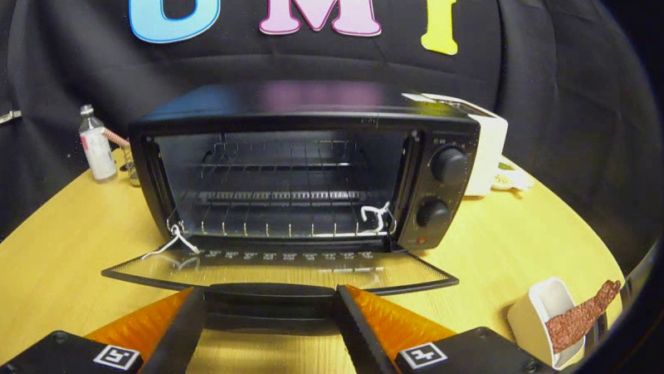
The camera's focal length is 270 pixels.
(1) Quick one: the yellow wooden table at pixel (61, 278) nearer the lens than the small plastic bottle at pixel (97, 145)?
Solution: yes
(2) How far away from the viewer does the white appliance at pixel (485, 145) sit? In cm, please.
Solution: 40.1 cm
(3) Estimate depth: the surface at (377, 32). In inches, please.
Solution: 27.3 in
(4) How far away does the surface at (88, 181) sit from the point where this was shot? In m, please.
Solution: 0.419 m
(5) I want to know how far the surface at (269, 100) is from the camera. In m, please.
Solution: 0.251 m
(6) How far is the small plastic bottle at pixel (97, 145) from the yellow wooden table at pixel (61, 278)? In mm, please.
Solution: 324 mm
